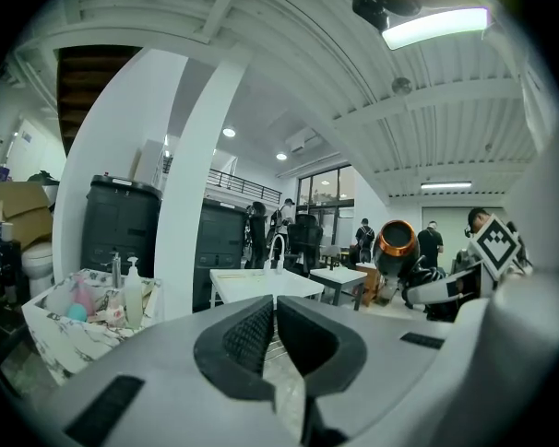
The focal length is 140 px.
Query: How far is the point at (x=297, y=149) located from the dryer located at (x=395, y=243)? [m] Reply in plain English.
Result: I get 6.83 m.
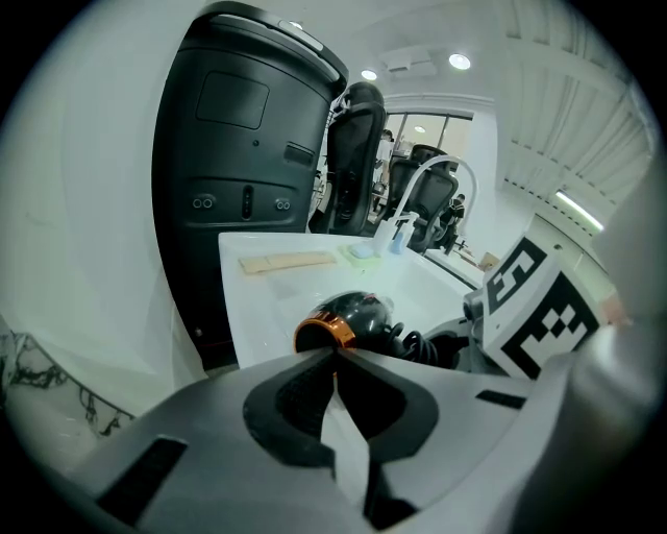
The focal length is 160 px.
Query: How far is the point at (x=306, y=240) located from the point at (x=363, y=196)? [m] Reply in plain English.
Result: I get 0.42 m.
